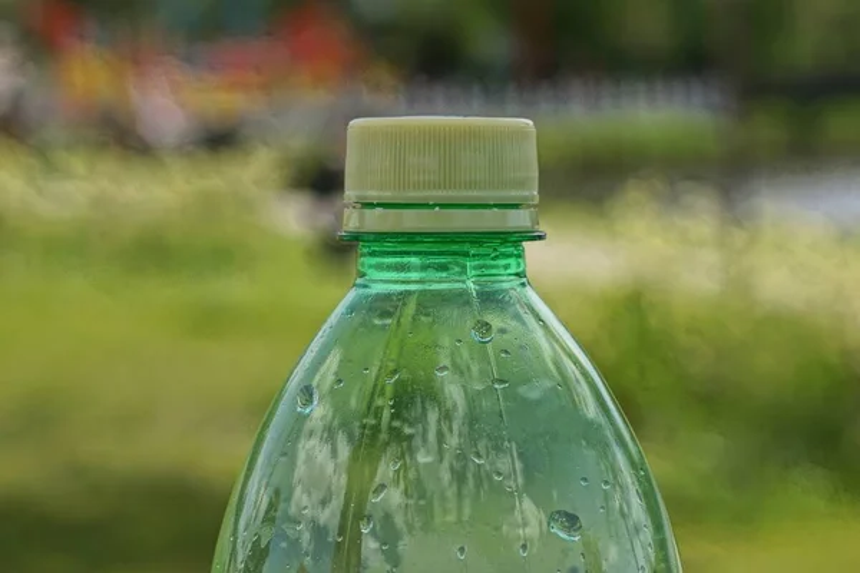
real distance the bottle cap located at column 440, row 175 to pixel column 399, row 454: 45 millimetres
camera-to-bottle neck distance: 282 millimetres
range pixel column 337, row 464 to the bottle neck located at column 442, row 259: 37 millimetres
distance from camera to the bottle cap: 266 millimetres
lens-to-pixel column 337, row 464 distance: 278 millimetres
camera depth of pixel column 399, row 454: 278 millimetres
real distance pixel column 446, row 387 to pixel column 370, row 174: 37 millimetres
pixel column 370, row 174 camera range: 270 millimetres
